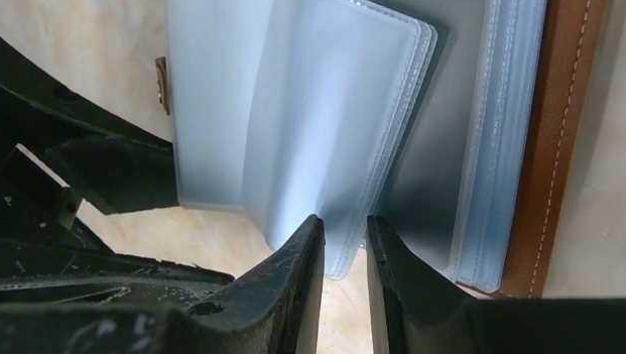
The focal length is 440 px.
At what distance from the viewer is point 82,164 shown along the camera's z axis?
19.0 centimetres

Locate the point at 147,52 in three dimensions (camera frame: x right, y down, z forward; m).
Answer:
(-0.084, -0.064, 0.230)

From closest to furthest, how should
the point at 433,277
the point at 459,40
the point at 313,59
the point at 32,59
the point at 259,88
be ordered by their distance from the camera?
the point at 433,277 < the point at 459,40 < the point at 313,59 < the point at 259,88 < the point at 32,59

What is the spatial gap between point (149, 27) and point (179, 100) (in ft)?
0.231

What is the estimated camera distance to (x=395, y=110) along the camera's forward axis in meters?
0.125

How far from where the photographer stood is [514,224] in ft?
0.410

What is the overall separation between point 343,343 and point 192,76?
0.133 meters

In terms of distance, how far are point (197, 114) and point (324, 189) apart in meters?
0.063

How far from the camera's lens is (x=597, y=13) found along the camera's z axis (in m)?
0.101

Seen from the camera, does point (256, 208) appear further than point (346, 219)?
Yes

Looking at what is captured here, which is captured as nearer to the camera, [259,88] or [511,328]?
[511,328]

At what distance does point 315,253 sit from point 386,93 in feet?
0.170

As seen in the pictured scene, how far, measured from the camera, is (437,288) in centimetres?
8.3

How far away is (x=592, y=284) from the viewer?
122mm

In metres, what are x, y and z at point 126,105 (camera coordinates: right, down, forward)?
(-0.105, -0.041, 0.258)

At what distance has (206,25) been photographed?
16.3 centimetres

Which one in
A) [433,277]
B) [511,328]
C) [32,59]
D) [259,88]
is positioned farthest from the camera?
[32,59]

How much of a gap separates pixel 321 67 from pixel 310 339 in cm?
8.1

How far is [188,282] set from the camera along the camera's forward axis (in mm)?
161

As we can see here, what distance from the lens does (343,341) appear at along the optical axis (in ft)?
0.659

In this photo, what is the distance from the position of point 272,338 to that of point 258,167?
110 mm

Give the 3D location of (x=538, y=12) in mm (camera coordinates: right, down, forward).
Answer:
(59, -43, 106)

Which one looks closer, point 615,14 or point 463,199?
point 615,14
